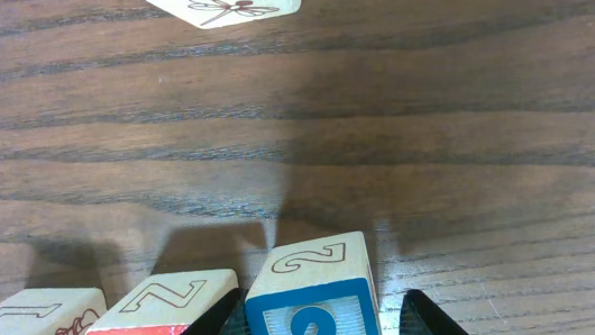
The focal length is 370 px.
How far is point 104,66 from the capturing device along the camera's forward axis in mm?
111

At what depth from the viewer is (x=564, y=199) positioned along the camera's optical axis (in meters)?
0.098

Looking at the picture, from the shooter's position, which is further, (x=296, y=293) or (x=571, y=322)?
(x=571, y=322)

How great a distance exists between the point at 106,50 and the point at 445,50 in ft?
0.315

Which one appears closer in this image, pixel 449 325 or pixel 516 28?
pixel 449 325

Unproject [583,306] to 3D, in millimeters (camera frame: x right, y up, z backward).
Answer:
(87, -42, -102)

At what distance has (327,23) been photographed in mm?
100

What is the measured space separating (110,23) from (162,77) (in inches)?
0.81

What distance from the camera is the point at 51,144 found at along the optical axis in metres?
0.118

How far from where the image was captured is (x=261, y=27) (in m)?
0.102

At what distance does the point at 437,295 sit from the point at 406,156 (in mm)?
44

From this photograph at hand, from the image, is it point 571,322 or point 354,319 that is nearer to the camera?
point 354,319

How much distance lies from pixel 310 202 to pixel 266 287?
0.102 feet

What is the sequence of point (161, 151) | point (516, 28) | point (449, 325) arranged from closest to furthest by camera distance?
point (449, 325) → point (516, 28) → point (161, 151)

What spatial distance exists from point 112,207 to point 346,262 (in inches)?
3.03

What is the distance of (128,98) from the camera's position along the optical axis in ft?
0.366

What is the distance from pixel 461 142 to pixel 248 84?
62mm

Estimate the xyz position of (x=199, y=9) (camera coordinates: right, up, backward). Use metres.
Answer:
(-0.022, 0.036, -0.087)

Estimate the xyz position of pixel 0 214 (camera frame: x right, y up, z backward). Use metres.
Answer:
(-0.097, -0.015, -0.125)

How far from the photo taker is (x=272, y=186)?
0.360 feet

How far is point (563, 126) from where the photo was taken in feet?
0.311

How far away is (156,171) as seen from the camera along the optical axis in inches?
4.50

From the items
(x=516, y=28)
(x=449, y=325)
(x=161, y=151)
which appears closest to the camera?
(x=449, y=325)
